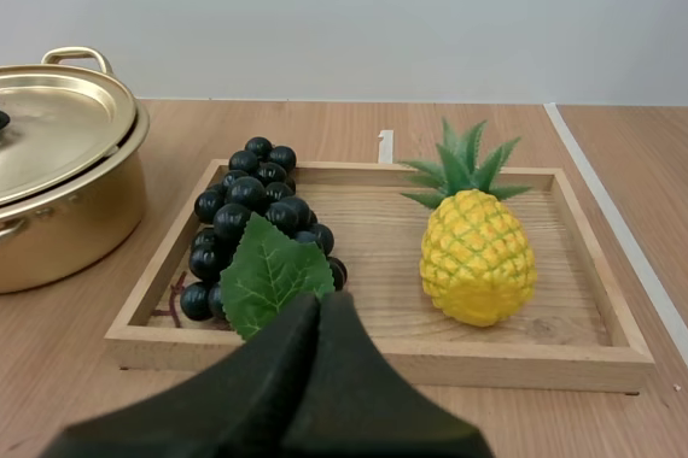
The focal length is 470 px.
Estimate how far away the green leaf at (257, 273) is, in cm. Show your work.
Actual size ≈ 4.9 cm
Endpoints: (221, 294), (313, 242)
Size in the image = √((313 − 221)² + (294 − 242)²) = 106 px
Distance from the camera = focal length × actual size ÷ size in the image = 470 × 4.9 ÷ 106 = 21.7 cm
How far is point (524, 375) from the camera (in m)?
0.225
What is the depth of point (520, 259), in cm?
22.0
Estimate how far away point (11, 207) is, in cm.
23.8
